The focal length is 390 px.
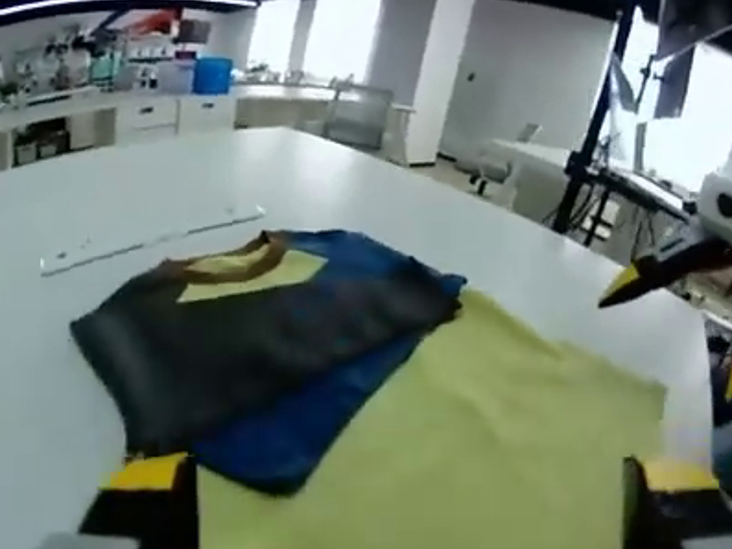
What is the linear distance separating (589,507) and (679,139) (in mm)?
4666

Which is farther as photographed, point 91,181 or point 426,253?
point 91,181

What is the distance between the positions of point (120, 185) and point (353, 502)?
60.2 cm

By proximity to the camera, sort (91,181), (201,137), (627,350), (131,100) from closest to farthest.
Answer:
(627,350) → (91,181) → (201,137) → (131,100)

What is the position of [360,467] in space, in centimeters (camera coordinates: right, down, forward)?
(-0.5, 10.8, 20.1)

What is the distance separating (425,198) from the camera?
69.4 centimetres

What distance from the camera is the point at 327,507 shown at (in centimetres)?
17.6

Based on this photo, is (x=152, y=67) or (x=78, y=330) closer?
(x=78, y=330)

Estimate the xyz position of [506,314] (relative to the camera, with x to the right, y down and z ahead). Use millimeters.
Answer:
(133, 37, 355)

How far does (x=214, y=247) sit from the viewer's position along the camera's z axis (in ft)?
1.33

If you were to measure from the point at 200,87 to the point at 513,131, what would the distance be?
3937mm

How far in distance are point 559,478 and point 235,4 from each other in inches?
333.58

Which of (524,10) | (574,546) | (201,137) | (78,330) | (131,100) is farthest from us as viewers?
(524,10)

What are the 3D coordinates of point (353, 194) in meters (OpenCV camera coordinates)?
(-0.022, -0.131, 0.632)

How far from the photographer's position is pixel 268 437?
8.13 inches

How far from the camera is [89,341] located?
9.55 inches

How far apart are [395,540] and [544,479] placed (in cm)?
10.7

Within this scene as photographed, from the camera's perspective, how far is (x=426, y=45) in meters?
3.84

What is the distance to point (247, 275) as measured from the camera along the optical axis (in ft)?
1.18

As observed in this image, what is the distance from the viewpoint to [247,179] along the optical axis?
630mm

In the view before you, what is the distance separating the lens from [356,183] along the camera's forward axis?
2.298ft

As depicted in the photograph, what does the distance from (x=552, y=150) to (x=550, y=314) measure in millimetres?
2862

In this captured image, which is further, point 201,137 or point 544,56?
point 544,56
